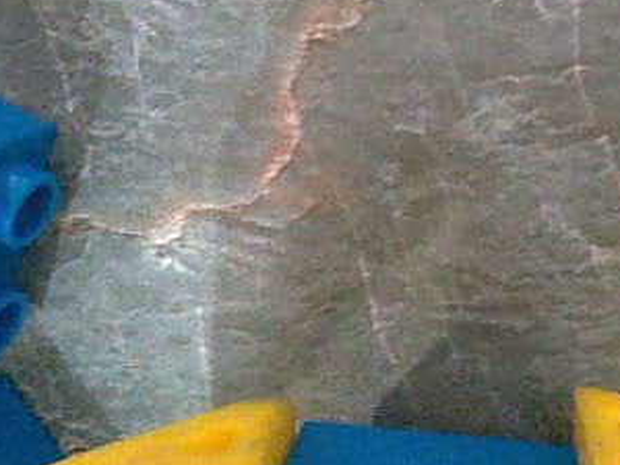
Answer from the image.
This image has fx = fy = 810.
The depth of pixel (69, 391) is 4.5 in.
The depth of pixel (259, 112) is 3.8 in.
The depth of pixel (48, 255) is 4.3 in.
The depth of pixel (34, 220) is 4.0 in.
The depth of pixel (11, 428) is 4.5 in.
